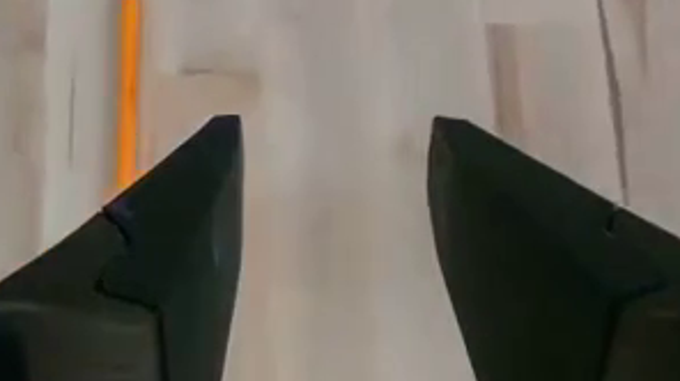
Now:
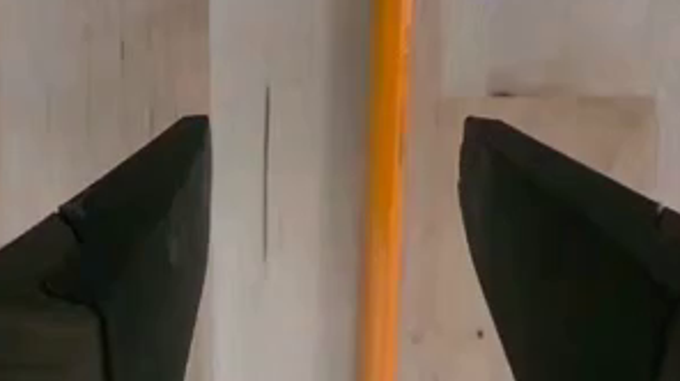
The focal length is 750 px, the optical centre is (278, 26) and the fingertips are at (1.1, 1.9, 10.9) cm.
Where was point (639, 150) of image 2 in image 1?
[254, 99]
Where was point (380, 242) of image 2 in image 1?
[124, 156]
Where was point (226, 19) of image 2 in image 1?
[53, 40]
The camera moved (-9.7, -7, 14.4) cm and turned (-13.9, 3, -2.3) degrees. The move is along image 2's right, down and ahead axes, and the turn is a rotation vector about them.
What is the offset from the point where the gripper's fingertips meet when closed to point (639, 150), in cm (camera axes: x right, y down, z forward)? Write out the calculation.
In image 1: (254, 99)
Lens distortion: small
With the camera's turn undone = (254, 99) rotated by (13.9, -3, 2.3) degrees = (215, -86)
Disparity in x = 215 − 639 = -424 px
Pixels from centre = 215 − 278 = -63 px
Depth = (focal length × move right − pixels from centre × move ahead) ÷ disparity = (750 × (-9.7) − (-63) × 14.4) ÷ (-424) = (-7275 − (-907.2)) ÷ (-424) = -6367.8 ÷ (-424) = 15.0 cm
Right of the camera = (x − centre x) × depth ÷ focal length = (639 − 278) × 15.0 ÷ 750 = 7.2 cm
Down from the camera = (y − centre y) × depth ÷ focal length = (150 − 26) × 15.0 ÷ 750 = 2.5 cm
From the fingertips = (right, down, depth) − fingertips = (7.2, 2.5, 15.0) − (1.1, 1.9, 10.9) = (6.1, 0.6, 4.1) cm
Between the fingers? no
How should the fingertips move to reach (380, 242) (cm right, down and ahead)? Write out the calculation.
In image 1: (124, 156)
Lens distortion: small
With the camera's turn undone = (124, 156) rotated by (13.9, -3, 2.3) degrees = (83, -34)
Disparity in x = 83 − 380 = -297 px
Pixels from centre = 83 − 278 = -195 px
Depth = (focal length × move right − pixels from centre × move ahead) ÷ disparity = (750 × (-9.7) − (-195) × 14.4) ÷ (-297) = (-7275 − (-2808)) ÷ (-297) = -4467 ÷ (-297) = 15.0 cm
Right of the camera = (x − centre x) × depth ÷ focal length = (380 − 278) × 15.0 ÷ 750 = 2.0 cm
Down from the camera = (y − centre y) × depth ÷ focal length = (242 − 26) × 15.0 ÷ 750 = 4.3 cm
From the fingertips = (right, down, depth) − fingertips = (2.0, 4.3, 15.0) − (1.1, 1.9, 10.9) = (0.9, 2.4, 4.1) cm
Between the fingers? no
